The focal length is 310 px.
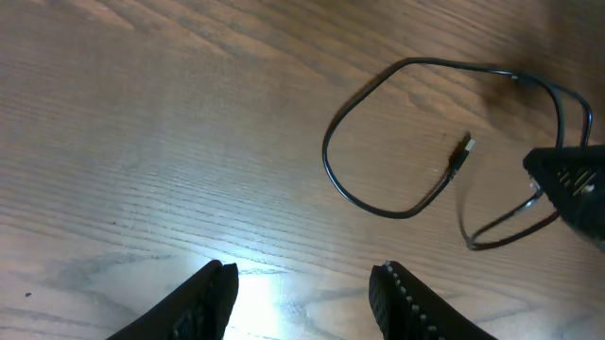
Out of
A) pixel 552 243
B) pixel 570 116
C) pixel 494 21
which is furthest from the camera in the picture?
pixel 552 243

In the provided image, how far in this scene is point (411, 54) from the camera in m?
0.28

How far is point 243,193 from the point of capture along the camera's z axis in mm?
277

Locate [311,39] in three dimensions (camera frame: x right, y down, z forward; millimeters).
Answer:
(6, -113, 263)

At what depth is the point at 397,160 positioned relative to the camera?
297 millimetres

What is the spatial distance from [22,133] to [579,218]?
390 millimetres

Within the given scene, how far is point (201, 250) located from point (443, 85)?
0.27 meters

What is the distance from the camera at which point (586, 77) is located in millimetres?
318

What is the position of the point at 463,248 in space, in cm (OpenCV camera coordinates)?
(17.1, 8.5, 32.8)

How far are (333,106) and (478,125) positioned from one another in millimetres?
152

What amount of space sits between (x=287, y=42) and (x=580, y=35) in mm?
299

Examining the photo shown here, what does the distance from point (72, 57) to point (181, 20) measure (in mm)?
88

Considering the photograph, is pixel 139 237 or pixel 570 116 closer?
pixel 139 237

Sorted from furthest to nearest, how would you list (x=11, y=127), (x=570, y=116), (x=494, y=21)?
(x=570, y=116), (x=494, y=21), (x=11, y=127)

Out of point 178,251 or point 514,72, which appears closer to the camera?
point 178,251

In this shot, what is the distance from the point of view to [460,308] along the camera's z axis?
1.121 ft

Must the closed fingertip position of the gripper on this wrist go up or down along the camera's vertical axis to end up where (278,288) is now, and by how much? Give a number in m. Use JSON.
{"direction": "down", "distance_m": 0.082}

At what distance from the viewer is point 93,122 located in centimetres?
24.5

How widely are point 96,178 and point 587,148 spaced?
36.8 centimetres

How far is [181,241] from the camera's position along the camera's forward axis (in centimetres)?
27.4

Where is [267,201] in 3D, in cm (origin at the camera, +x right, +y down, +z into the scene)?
(-3.5, 2.9, 28.2)

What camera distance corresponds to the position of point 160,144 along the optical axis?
10.11 inches

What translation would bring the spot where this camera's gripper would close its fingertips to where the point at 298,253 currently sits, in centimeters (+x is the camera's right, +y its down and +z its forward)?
(-0.5, 4.6, 20.0)

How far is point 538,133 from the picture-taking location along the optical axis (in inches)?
12.59

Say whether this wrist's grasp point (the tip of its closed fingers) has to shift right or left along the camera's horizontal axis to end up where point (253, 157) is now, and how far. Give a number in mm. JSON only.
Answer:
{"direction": "left", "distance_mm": 44}

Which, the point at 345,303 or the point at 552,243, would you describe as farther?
the point at 552,243

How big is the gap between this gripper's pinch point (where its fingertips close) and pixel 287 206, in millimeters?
191
